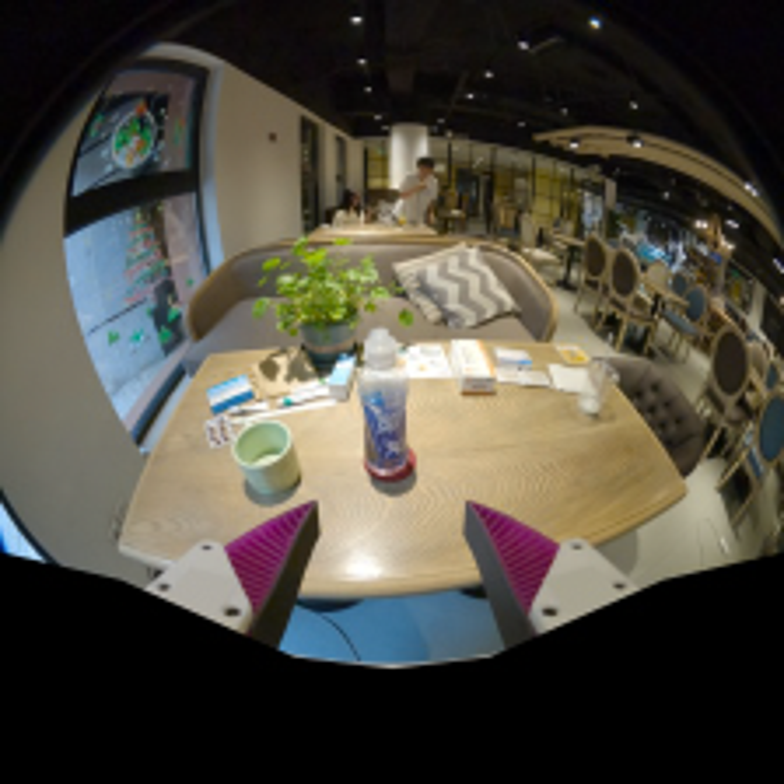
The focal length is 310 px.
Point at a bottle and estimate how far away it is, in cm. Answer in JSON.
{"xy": [386, 425], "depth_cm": 41.4}
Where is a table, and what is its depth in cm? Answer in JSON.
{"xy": [526, 474], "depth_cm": 48.9}
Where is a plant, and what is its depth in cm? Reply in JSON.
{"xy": [327, 302], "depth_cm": 62.8}
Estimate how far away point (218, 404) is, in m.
0.592
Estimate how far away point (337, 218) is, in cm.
216.0
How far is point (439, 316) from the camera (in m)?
1.451
